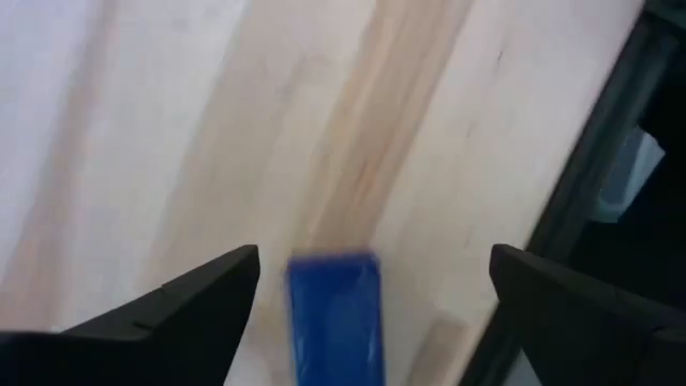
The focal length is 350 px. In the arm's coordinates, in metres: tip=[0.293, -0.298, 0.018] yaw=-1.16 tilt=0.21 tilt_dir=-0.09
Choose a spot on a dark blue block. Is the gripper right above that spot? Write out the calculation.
Dark blue block: at (334, 315)
Where the gripper would land: (363, 231)
Gap right in the image ~ -0.012 m
Gap up in the image ~ -0.028 m
Image right, in the arm's axes = (cos(yaw), sin(yaw)) = (cos(-1.16), sin(-1.16)) = (0.399, -0.917)
Image up, in the arm's axes = (-sin(yaw), cos(yaw)) = (0.917, 0.399)
Move = gap right * image right + gap up * image up = -0.012 * (0.399, -0.917) + (-0.028) * (0.917, 0.399) = (-0.030, 0.000) m
New position = tip + move = (0.293, -0.298) + (-0.030, 0.000) = (0.263, -0.298) m
Distance to move = sqrt((-0.030)**2 + 0.000**2) = 0.030 m
Lined up (within 0.02 m)? 0.030 >= 0.02, so no
